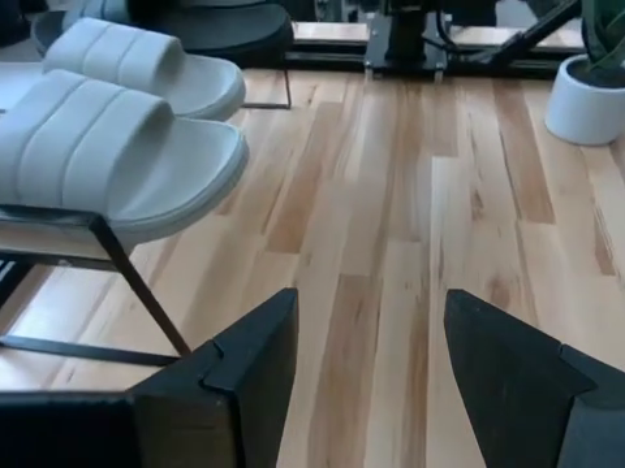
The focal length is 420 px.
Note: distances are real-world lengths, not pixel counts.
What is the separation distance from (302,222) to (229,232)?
7.9cm

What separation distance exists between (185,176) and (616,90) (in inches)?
19.00

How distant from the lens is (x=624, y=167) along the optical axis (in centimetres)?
48.1

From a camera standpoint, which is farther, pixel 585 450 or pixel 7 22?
pixel 7 22

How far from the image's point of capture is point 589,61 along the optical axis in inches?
18.95

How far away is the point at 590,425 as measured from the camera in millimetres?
53

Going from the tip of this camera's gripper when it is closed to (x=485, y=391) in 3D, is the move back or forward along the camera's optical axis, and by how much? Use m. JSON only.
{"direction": "back", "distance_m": 0.027}

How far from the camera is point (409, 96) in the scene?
0.619 metres

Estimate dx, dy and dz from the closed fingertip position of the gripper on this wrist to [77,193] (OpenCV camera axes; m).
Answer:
(-0.146, -0.042, 0.130)

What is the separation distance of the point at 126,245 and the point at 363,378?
0.207 m

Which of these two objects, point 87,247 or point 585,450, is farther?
point 87,247

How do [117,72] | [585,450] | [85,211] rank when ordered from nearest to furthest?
[585,450]
[85,211]
[117,72]

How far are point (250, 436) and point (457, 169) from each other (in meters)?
0.488

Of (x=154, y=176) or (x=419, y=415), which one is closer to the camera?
(x=154, y=176)

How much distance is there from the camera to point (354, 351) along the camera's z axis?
0.359 m

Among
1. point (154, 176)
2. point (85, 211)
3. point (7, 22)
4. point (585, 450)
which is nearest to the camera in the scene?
point (585, 450)

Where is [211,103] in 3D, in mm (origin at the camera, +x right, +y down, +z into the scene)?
(-73, -95, 312)

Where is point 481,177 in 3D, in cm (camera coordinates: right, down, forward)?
(20.1, -6.7, 48.9)

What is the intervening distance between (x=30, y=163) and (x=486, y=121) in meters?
0.523

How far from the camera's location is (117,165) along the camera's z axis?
0.247m

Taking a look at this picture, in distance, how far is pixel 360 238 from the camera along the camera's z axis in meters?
0.443

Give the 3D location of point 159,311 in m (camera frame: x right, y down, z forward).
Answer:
(-0.107, 0.054, 0.303)

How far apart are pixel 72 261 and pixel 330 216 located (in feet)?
0.870

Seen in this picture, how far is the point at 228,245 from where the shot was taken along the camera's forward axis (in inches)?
17.83

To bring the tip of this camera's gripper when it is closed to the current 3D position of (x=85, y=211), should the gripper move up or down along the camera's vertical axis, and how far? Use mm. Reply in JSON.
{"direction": "up", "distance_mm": 33}

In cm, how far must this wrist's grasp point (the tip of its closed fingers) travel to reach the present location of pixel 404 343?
26.9

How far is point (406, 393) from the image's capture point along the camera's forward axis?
1.084ft
